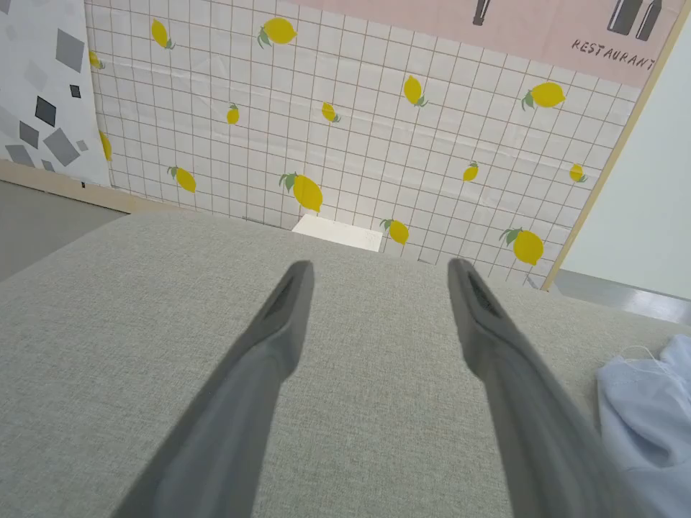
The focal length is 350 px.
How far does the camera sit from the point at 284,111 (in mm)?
835

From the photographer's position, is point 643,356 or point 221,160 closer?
point 643,356

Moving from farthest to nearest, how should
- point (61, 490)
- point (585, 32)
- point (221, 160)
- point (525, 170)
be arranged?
point (221, 160), point (525, 170), point (585, 32), point (61, 490)

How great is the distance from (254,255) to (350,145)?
0.554 metres

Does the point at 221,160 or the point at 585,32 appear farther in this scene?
the point at 221,160

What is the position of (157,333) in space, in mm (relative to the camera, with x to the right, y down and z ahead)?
(-139, 55, 267)

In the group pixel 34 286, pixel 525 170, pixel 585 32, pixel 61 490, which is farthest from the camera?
pixel 525 170

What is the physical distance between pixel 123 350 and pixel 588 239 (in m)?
1.191

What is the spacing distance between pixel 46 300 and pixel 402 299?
30.1 centimetres

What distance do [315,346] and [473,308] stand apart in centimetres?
20.5

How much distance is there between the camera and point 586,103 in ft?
2.307

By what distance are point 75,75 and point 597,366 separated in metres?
1.212

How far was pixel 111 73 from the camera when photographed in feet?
2.833

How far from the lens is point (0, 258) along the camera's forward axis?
86.5 cm

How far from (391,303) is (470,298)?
0.820ft

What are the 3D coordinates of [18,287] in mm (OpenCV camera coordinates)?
(-275, 24, 299)

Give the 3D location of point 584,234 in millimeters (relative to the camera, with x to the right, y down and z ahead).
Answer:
(727, -76, 1018)

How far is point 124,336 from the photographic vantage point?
0.261 metres

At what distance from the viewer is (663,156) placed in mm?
870

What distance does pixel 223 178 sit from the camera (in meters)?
0.962

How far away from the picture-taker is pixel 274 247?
1.321 feet

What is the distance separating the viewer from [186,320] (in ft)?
0.924
